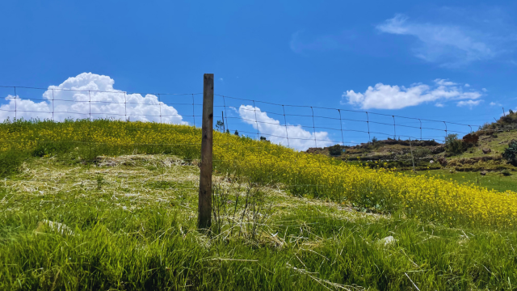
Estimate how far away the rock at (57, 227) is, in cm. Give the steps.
Edge pixels: (36, 228), (74, 233)
True span ≈ 37.1 cm
Span in pixels = √((74 - 36)² + (233 - 228)²) = 38 px
Focal length ≈ 290 px
Distance from the camera = focal length × true span / span in pixels = 290 × 37.1 / 38 = 283.1 cm
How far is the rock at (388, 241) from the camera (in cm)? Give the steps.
Edge pixels: (378, 243), (396, 239)
True span ≈ 22.9 cm
Span in pixels = √((396 - 378)² + (243 - 239)²) = 18 px
Distance from the camera = focal length × true span / span in pixels = 290 × 22.9 / 18 = 368.9 cm
